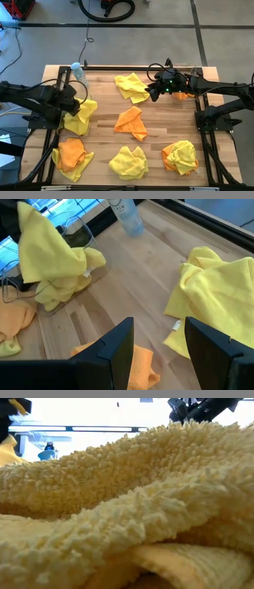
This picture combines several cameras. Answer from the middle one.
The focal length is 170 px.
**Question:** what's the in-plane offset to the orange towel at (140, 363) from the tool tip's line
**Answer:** Left: 1.9 centimetres / down: 13.9 centimetres.

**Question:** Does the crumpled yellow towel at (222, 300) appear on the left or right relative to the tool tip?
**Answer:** Right.

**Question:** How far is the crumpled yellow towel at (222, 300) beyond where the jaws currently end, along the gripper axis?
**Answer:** Roughly 17.9 centimetres.

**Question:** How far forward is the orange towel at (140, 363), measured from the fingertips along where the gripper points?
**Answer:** Roughly 11.7 centimetres.

